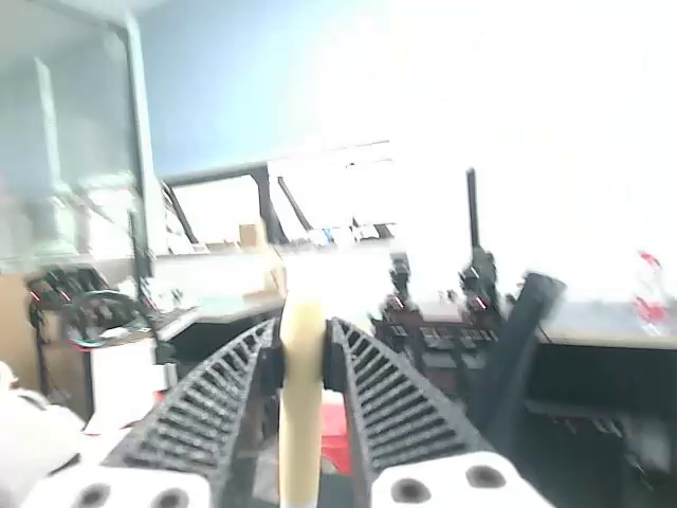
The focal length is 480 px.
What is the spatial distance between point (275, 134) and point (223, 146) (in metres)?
0.36

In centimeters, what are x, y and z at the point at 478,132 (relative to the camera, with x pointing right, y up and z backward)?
(55.0, 51.0, -200.3)

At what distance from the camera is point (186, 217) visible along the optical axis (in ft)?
9.41

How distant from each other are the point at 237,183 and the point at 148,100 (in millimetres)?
880

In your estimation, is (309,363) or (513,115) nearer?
(309,363)

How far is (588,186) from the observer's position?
1787mm

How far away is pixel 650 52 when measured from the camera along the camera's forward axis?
5.481ft

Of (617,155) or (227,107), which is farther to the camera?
(227,107)

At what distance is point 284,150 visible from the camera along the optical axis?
2.52 metres

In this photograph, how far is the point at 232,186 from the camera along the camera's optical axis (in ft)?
8.80

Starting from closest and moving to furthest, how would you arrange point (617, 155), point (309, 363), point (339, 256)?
1. point (309, 363)
2. point (617, 155)
3. point (339, 256)

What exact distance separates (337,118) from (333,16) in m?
0.47

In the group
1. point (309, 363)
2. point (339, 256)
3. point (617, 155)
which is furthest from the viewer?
point (339, 256)

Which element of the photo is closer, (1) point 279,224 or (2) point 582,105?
(2) point 582,105

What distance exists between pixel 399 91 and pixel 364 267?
0.83 meters

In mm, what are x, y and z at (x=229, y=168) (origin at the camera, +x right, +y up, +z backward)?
(-666, 481, -2681)

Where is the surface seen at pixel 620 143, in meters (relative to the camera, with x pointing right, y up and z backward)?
(0.984, 0.401, -1.727)

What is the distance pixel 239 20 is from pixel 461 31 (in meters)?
1.25

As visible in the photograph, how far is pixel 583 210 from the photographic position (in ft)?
5.90

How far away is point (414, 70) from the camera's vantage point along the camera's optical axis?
2.12 metres

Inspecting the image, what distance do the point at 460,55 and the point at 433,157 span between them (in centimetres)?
42.8

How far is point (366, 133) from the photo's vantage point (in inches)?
89.42

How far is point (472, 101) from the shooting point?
2.01 m
